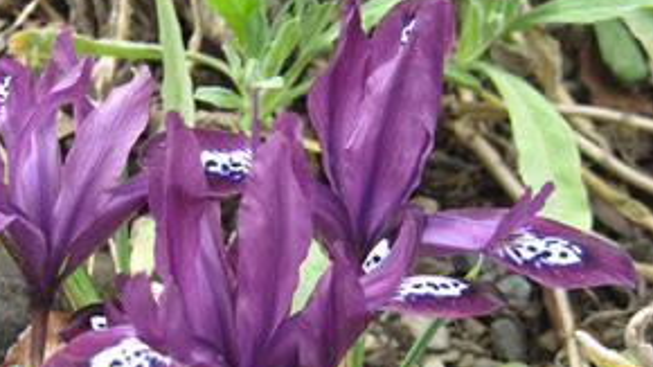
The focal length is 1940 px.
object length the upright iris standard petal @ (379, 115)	39 mm
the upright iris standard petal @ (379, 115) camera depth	300 mm
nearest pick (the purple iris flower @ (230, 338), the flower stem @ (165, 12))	The purple iris flower
